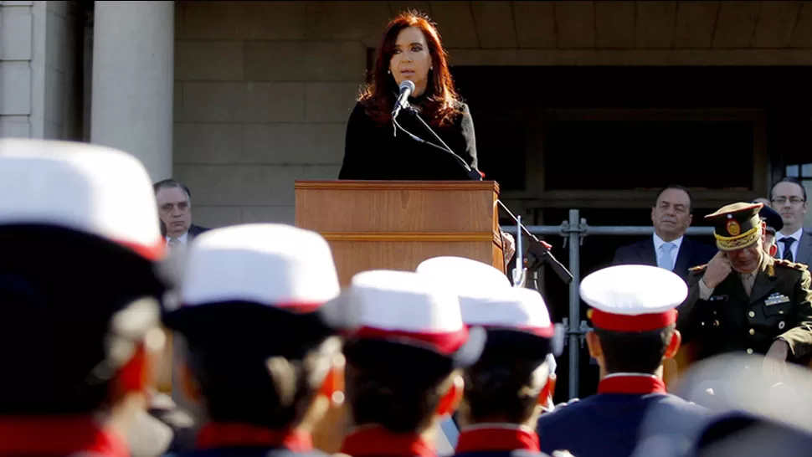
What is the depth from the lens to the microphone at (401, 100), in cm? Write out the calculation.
Opposite edges: (405, 80), (395, 117)
Physical size parallel to the image plane ≈ 15.2 cm
Size in pixels = √((405 - 395)² + (117 - 80)²) = 38 px
Focal length ≈ 2750 px
Distance from the camera = focal length · physical size / size in pixels = 2750 · 15.2 / 38 = 1100.0 cm
